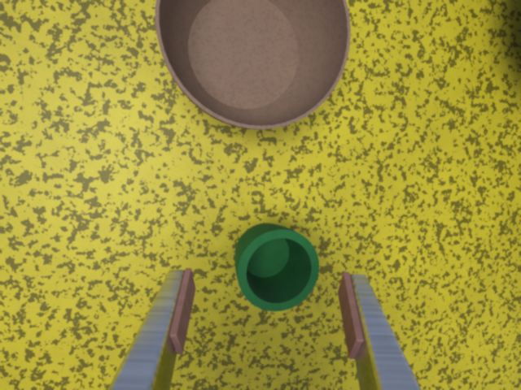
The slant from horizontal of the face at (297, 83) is 55°.
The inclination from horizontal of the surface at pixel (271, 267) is 0°.
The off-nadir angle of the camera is 15°.
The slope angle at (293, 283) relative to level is 85°.
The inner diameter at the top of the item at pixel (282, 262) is 0.034 metres.
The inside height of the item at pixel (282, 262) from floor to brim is 0.029 metres.
